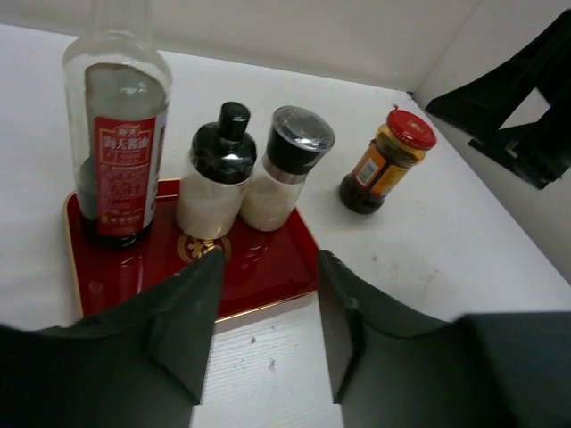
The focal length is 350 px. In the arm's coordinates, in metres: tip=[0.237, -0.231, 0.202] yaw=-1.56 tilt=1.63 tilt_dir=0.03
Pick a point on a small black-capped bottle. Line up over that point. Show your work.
Small black-capped bottle: at (220, 160)
Going straight down, the gripper lands at: (187, 387)
Gap right in the picture: about -0.019 m (measured in the arm's xy plane; from this camera angle, the point appears right of the landing spot)
Gap up in the picture: about 0.141 m
Picture right, in the arm's axes = (cos(yaw), sin(yaw)) = (cos(-1.56), sin(-1.56)) = (0.011, -1.000)
Picture up, in the arm's axes = (-sin(yaw), cos(yaw)) = (1.000, 0.011)
Move = gap right * picture right + gap up * picture up = -0.019 * (0.011, -1.000) + 0.141 * (1.000, 0.011) = (0.141, 0.021) m
New position = tip + move = (0.237, -0.231) + (0.141, 0.021) = (0.378, -0.210) m
Length of the move = sqrt(0.141^2 + 0.021^2) = 0.143 m
Lined up before the move (within 0.02 m)? 0.143 >= 0.02, so no
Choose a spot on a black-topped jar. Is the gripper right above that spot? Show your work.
Black-topped jar: at (302, 137)
Going straight down, the gripper lands at: (187, 387)
Gap right in the picture: about 0.044 m
Gap up in the picture: about 0.174 m
Picture right, in the arm's axes = (cos(yaw), sin(yaw)) = (cos(-1.56), sin(-1.56)) = (0.011, -1.000)
Picture up, in the arm's axes = (-sin(yaw), cos(yaw)) = (1.000, 0.011)
Move = gap right * picture right + gap up * picture up = 0.044 * (0.011, -1.000) + 0.174 * (1.000, 0.011) = (0.174, -0.042) m
New position = tip + move = (0.237, -0.231) + (0.174, -0.042) = (0.411, -0.273) m
Length of the move = sqrt(0.174^2 + (-0.042)^2) = 0.179 m
Lined up (within 0.02 m)? 0.179 >= 0.02, so no
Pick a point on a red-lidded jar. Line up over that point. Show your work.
Red-lidded jar: at (401, 143)
Going straight down, the gripper lands at: (187, 387)
Gap right in the picture: about 0.175 m
Gap up in the picture: about 0.242 m
Picture right, in the arm's axes = (cos(yaw), sin(yaw)) = (cos(-1.56), sin(-1.56)) = (0.011, -1.000)
Picture up, in the arm's axes = (-sin(yaw), cos(yaw)) = (1.000, 0.011)
Move = gap right * picture right + gap up * picture up = 0.175 * (0.011, -1.000) + 0.242 * (1.000, 0.011) = (0.244, -0.172) m
New position = tip + move = (0.237, -0.231) + (0.244, -0.172) = (0.481, -0.403) m
Length of the move = sqrt(0.244^2 + (-0.172)^2) = 0.299 m
Lined up before the move (within 0.02 m)? 0.299 >= 0.02, so no
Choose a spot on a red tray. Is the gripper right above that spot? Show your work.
Red tray: at (270, 267)
Going straight down, the gripper lands at: (187, 387)
Gap right in the picture: about 0.065 m
Gap up in the picture: about 0.128 m
Picture right, in the arm's axes = (cos(yaw), sin(yaw)) = (cos(-1.56), sin(-1.56)) = (0.011, -1.000)
Picture up, in the arm's axes = (-sin(yaw), cos(yaw)) = (1.000, 0.011)
Move = gap right * picture right + gap up * picture up = 0.065 * (0.011, -1.000) + 0.128 * (1.000, 0.011) = (0.129, -0.064) m
New position = tip + move = (0.237, -0.231) + (0.129, -0.064) = (0.366, -0.295) m
Length of the move = sqrt(0.129^2 + (-0.064)^2) = 0.144 m
Lined up (within 0.02 m)? 0.144 >= 0.02, so no
